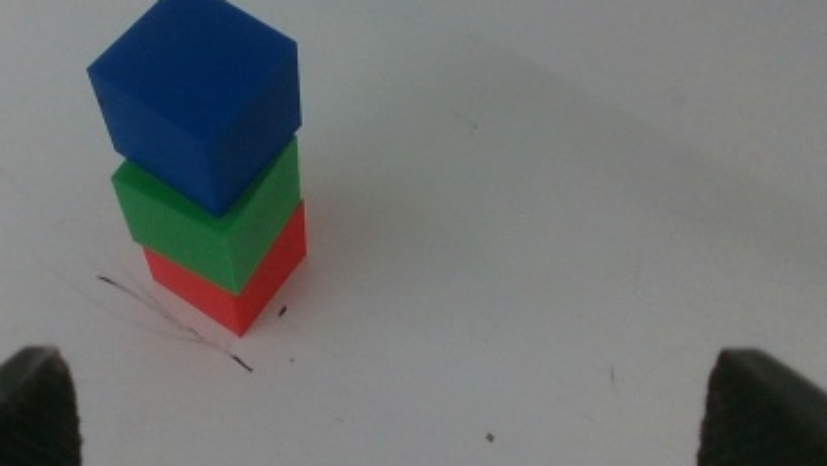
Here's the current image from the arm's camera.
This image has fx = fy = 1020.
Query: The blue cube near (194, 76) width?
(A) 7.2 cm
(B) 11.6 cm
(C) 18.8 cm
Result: (A)
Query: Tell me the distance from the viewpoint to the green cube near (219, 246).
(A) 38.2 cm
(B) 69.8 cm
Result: (A)
